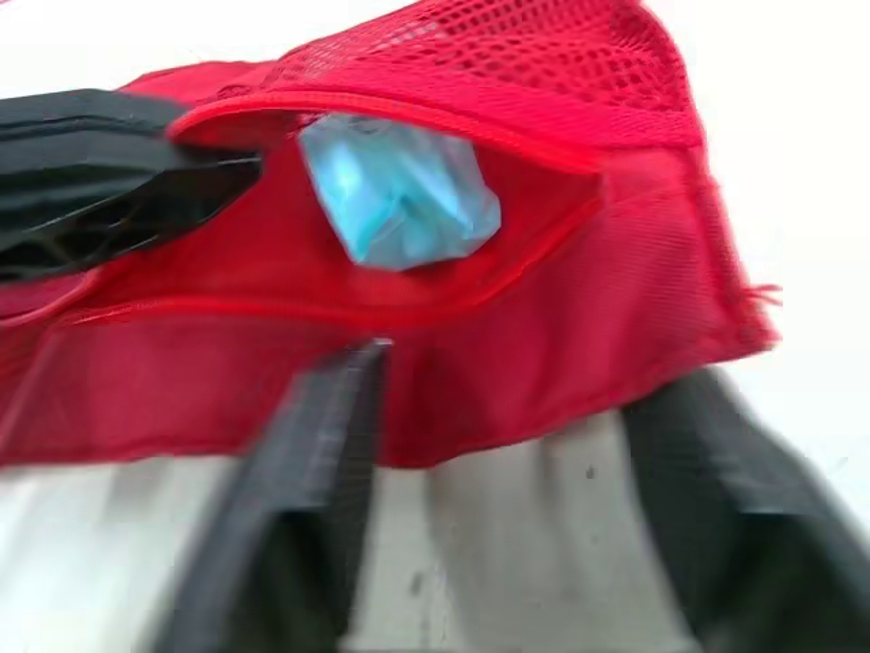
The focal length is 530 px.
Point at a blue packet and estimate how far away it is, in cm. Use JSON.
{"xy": [405, 197], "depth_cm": 11.6}
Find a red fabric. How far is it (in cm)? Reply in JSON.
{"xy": [605, 291], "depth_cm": 8.5}
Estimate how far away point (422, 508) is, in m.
0.104
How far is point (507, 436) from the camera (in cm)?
9.4
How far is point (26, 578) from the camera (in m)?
0.117
